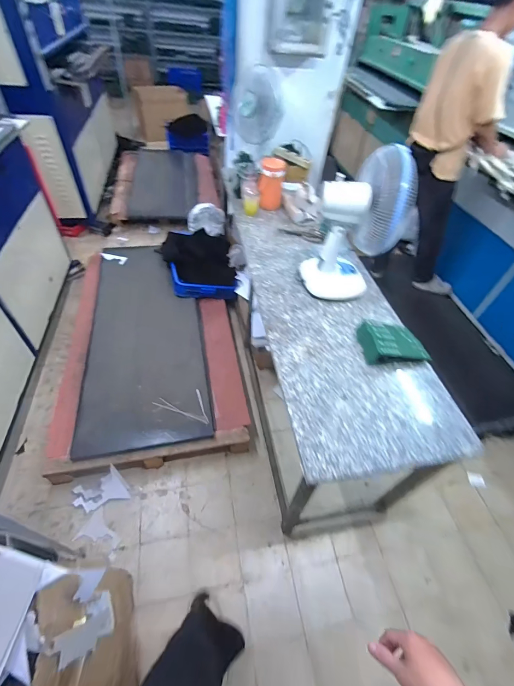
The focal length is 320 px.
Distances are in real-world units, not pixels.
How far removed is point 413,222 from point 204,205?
1496 mm

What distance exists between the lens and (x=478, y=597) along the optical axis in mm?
1283

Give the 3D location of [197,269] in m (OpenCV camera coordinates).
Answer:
(-0.378, -0.464, 1.992)

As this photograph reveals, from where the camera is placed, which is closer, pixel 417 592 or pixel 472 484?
pixel 417 592

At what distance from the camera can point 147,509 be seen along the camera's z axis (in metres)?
1.42

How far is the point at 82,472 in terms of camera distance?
4.617 feet

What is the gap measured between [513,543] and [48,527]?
6.806 feet

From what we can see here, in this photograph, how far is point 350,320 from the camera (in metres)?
1.24

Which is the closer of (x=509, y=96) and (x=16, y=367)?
(x=16, y=367)

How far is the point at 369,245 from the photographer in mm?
1129

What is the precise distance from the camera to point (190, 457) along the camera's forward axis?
153.4cm

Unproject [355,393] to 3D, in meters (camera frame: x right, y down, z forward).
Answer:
(0.317, 0.163, 1.020)

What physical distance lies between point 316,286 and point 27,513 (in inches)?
62.16

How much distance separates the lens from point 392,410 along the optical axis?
3.254ft

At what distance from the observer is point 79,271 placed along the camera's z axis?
2.34 meters

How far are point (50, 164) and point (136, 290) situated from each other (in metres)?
1.14

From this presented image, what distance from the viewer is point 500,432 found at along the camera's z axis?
1827 millimetres

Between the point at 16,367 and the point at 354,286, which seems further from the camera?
the point at 16,367

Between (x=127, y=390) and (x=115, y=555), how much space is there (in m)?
0.70

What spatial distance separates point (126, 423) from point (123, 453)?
0.446 feet

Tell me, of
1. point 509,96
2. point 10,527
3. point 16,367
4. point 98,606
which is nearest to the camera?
point 10,527

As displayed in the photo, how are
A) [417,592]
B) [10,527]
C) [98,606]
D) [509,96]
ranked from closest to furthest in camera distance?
1. [10,527]
2. [98,606]
3. [417,592]
4. [509,96]

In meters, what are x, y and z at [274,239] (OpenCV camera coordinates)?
(0.085, -0.511, 1.565)
